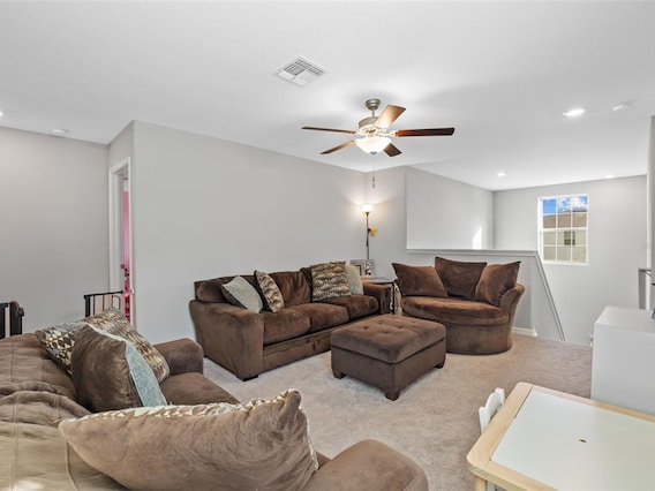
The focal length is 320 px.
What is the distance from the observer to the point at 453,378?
2979 millimetres

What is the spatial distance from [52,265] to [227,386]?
265cm

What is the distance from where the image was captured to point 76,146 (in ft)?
12.3

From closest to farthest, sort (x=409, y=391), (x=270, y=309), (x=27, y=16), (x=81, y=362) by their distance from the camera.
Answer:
(x=81, y=362), (x=27, y=16), (x=409, y=391), (x=270, y=309)

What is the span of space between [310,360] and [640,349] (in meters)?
2.54

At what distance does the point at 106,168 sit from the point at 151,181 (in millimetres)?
1307

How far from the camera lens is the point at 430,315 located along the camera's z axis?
391cm

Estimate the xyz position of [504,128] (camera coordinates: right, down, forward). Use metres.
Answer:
(1.92, -1.27, 3.62)

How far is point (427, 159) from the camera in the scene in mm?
4954

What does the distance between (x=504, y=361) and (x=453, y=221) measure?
12.3 feet

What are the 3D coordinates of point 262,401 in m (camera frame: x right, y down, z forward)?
(-0.15, 0.36, 0.75)

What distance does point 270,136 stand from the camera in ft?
12.3

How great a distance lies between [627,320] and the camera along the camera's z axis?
1803 mm

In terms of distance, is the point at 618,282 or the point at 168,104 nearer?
the point at 168,104

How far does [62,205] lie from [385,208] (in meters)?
4.55

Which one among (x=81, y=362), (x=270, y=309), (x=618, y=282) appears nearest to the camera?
(x=81, y=362)

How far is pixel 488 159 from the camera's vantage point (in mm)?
5023

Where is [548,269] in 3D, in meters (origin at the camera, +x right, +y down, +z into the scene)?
(4.77, 0.51, 7.26)

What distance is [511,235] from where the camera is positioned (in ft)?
25.7

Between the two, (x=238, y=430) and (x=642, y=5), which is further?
(x=642, y=5)

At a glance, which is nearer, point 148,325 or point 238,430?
point 238,430

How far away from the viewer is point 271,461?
27.6 inches

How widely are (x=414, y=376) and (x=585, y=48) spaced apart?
2.59 meters
